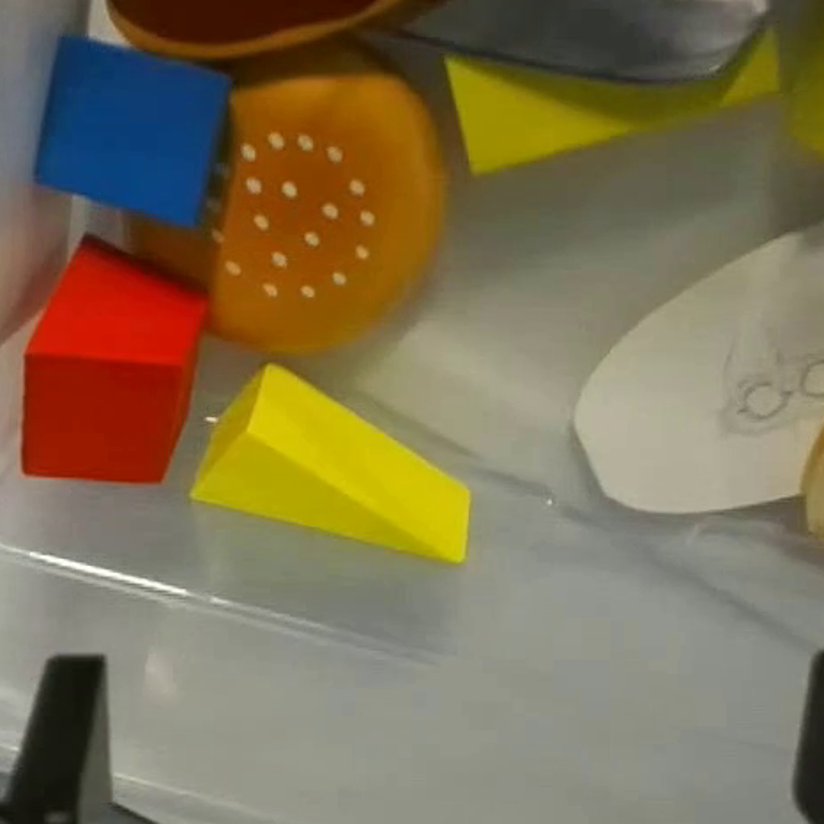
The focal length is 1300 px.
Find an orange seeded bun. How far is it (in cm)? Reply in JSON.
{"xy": [328, 225], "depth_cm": 27.3}
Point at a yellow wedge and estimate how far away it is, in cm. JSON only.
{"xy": [328, 469], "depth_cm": 29.9}
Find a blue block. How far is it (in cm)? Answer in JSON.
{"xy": [137, 131], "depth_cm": 25.6}
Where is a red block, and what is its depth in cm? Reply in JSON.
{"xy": [108, 366], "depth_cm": 27.1}
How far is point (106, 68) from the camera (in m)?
0.25
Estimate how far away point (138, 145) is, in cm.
25.6
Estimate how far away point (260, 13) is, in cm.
25.5
